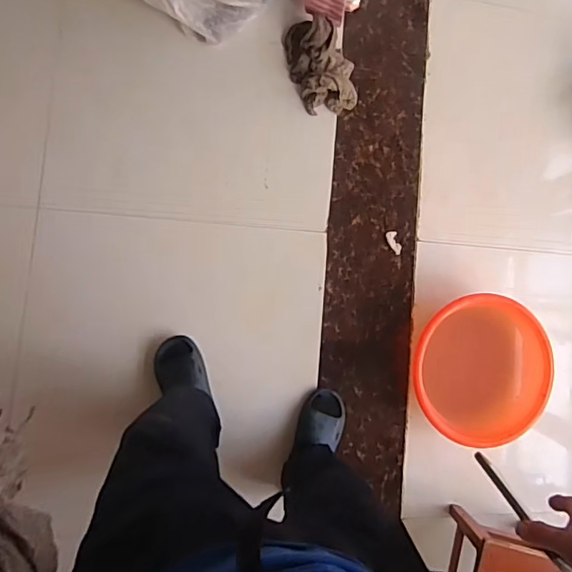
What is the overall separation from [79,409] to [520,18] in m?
1.892

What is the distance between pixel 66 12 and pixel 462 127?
3.752ft

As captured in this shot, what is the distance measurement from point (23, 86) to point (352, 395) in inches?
47.54

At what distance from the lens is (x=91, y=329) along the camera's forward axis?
1494 mm

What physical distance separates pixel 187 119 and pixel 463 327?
95.7 centimetres

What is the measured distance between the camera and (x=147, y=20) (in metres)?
1.438

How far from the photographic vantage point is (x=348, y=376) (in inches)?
57.74

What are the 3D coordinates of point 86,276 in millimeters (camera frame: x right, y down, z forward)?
(-498, -40, 1493)

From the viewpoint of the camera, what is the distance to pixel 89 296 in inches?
58.76

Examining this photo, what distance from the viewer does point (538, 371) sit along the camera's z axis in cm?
133.8

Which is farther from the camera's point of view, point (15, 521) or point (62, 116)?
point (62, 116)

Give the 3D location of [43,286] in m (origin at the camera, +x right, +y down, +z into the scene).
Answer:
(-0.585, -0.016, 1.463)

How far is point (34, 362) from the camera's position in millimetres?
1456

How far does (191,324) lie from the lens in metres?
1.499

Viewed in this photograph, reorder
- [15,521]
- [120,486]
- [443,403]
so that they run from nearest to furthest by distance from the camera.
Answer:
[15,521] → [120,486] → [443,403]

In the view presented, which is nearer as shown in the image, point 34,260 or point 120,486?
point 120,486

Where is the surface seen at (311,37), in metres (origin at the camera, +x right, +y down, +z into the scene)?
(0.084, -0.717, 1.412)

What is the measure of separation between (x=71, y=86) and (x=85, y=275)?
49.6cm

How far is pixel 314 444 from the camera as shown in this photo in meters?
1.370

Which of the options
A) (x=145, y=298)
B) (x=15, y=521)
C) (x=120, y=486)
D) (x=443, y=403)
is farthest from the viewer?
(x=145, y=298)

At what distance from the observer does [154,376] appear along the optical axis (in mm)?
1466

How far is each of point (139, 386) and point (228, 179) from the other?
0.610 metres
